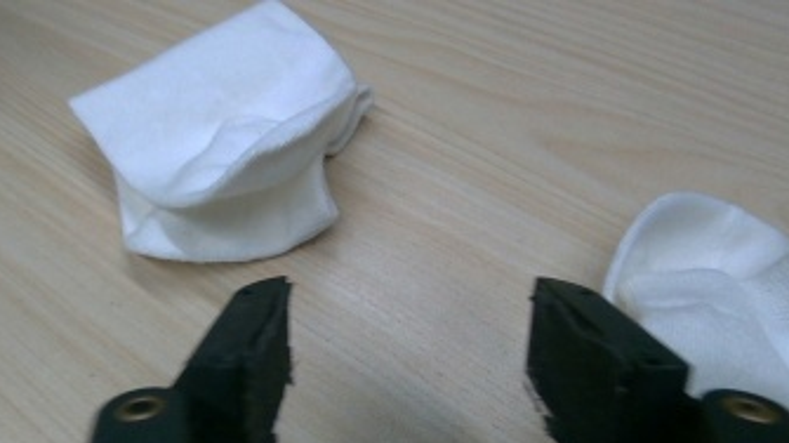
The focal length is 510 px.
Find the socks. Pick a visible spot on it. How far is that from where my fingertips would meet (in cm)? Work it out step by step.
Where the fingertips would meet: at (404, 312), depth ≈ 11.2 cm
Socks: at (222, 142), depth ≈ 15.0 cm
Forward = object depth - fingertip depth = 15.0 - 11.2 = 3.8 cm
Right of the fingertips ≈ -5.0 cm
Down from the fingertips ≈ -4.8 cm
Distance = sqrt(forward^2 + right^2 + down^2) = sqrt(3.8^2 + (-5.0)^2 + (-4.8)^2) = 7.9 cm
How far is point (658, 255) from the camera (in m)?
0.132
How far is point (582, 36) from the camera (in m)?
0.207
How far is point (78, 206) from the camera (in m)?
0.164
